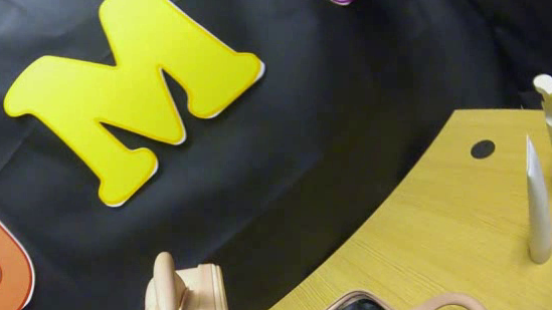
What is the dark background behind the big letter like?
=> It's a black, slightly creased sheet-like surface with a soft sheen.
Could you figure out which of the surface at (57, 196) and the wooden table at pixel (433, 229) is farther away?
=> wooden table at pixel (433, 229)
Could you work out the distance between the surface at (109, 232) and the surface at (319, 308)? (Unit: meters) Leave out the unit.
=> 0.359
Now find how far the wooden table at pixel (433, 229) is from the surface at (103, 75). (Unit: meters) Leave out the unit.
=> 0.576
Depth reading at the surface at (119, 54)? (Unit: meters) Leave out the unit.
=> 0.422
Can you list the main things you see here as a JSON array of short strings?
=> ["yellow letter M", "black sheet", "light wooden surface", "part of an orange shape", "beige gripper-like parts", "white pointed object"]
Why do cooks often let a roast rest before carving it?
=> So it keeps more of its juices.
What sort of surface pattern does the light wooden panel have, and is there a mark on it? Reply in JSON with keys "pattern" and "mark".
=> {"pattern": "wood grain", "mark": "dark round spot"}
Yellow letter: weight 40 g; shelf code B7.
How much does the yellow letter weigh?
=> 40 g
